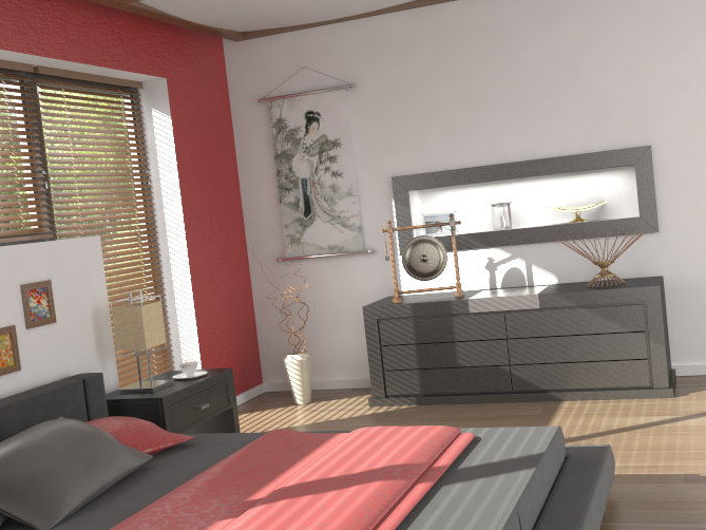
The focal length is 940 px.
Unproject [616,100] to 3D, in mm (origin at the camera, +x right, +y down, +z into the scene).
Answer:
(1558, -969, 5532)

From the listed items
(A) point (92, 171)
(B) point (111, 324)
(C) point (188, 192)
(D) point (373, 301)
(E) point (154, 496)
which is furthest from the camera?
(D) point (373, 301)

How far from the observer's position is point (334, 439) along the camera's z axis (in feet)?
11.6

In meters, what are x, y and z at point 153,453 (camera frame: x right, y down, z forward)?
(-0.78, 0.74, 3.68)

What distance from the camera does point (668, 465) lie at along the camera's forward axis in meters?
3.87

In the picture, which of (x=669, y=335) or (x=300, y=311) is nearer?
(x=669, y=335)

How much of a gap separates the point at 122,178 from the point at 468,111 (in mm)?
2144

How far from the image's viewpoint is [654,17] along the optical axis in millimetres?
5416

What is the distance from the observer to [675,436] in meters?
4.28

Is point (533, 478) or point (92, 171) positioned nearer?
point (533, 478)

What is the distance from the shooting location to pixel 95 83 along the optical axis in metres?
5.32

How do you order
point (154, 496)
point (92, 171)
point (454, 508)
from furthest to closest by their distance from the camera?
1. point (92, 171)
2. point (154, 496)
3. point (454, 508)

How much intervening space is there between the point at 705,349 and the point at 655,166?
111 centimetres

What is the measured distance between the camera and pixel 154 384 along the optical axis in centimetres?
460

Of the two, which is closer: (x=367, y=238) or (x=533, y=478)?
(x=533, y=478)

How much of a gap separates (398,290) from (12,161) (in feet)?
7.67

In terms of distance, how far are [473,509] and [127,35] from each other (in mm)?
3681

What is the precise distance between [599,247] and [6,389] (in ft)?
11.3

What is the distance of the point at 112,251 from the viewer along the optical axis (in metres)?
5.39

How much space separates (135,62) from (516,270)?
8.53ft

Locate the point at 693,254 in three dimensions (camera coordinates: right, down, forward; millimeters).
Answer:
(1987, -58, 5462)

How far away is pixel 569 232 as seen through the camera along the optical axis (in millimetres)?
5679

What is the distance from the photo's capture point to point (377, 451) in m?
3.21
